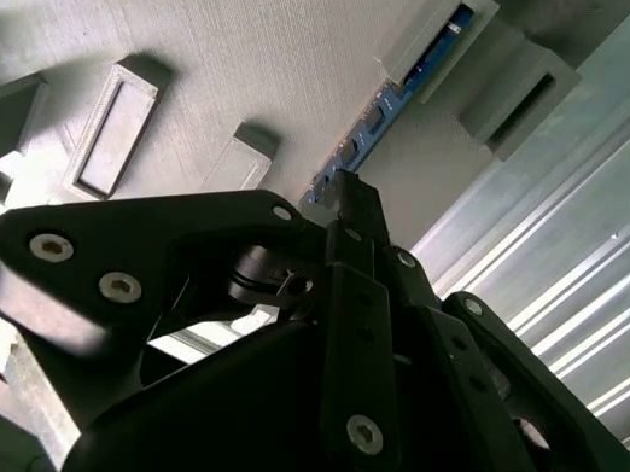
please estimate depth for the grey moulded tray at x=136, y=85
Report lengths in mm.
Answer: 166
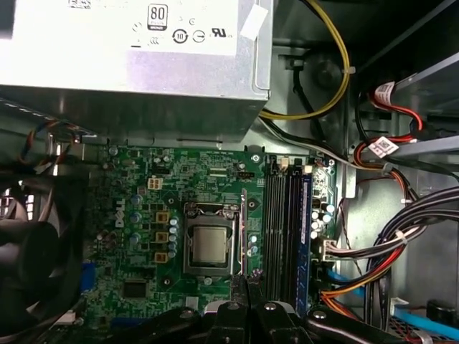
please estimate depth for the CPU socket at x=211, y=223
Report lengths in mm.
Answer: 260
